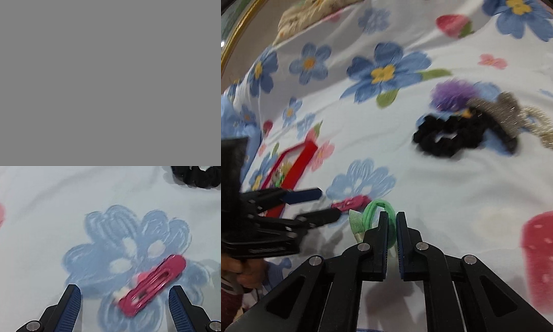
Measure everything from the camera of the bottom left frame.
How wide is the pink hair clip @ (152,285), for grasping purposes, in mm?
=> About 17 millimeters.
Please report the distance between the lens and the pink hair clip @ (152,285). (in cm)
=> About 13 centimeters.
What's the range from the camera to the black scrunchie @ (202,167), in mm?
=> About 187 millimeters.
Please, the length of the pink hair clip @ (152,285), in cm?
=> About 6 centimeters.
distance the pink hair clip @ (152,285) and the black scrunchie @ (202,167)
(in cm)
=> About 14 centimeters.
